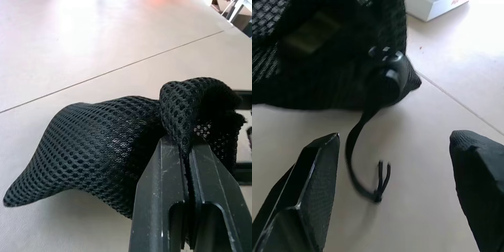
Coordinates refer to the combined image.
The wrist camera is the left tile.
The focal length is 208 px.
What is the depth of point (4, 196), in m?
0.126
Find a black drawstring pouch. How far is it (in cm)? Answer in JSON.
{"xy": [104, 142], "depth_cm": 9.0}
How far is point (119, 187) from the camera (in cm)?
9.0
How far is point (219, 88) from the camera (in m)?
0.101
